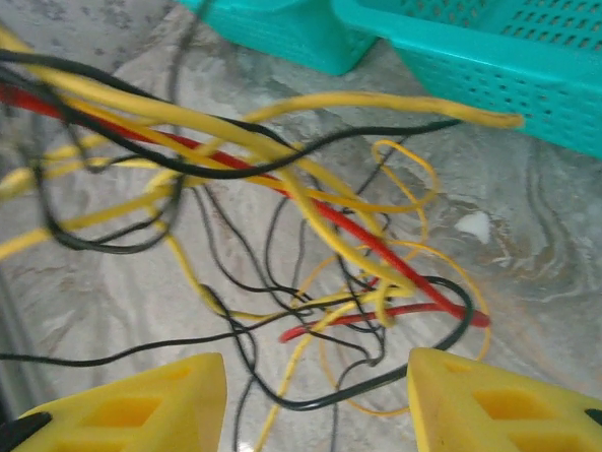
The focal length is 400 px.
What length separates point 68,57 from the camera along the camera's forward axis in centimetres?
55.6

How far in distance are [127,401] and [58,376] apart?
33.3 centimetres

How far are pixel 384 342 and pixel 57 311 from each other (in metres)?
0.315

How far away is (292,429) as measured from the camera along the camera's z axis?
23.5 centimetres

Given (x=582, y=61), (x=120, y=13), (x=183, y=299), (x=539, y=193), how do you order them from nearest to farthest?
(x=582, y=61)
(x=539, y=193)
(x=183, y=299)
(x=120, y=13)

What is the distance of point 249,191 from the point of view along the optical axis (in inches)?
13.22

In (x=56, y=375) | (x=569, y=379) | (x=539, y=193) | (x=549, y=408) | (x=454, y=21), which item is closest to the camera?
(x=549, y=408)

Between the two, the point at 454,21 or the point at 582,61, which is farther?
the point at 454,21

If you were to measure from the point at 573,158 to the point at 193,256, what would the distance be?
279 millimetres

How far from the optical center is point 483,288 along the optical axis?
0.221m

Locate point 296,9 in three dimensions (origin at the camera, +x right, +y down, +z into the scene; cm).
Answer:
(-0.3, -13.9, 25.1)

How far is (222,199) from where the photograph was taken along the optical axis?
346mm

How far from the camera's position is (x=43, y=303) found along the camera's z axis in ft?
1.290

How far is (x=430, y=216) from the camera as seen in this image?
254mm

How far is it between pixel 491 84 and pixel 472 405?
0.186 m

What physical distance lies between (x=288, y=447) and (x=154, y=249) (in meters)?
0.206

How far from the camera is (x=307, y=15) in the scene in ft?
0.851

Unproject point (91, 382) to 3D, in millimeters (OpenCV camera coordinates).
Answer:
(-167, 125, 321)

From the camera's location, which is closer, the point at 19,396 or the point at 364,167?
the point at 364,167

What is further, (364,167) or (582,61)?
(364,167)

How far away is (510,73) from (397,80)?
0.170 meters

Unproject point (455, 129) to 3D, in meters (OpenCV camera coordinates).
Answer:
(0.108, -0.068, 0.273)

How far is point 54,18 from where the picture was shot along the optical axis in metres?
0.527
